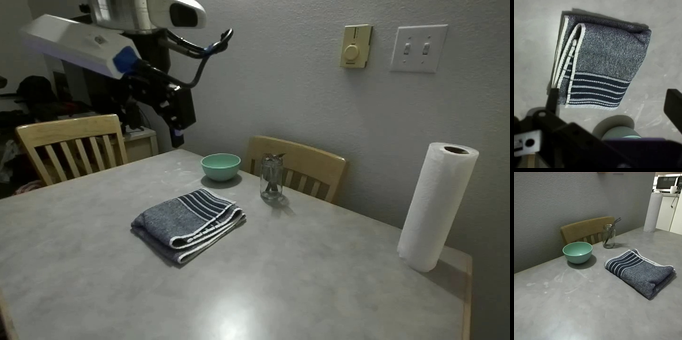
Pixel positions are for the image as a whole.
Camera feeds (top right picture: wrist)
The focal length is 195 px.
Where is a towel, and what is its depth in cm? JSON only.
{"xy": [608, 54], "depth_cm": 46.4}
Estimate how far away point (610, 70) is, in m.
0.493
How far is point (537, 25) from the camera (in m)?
0.434
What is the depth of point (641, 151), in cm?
8.8
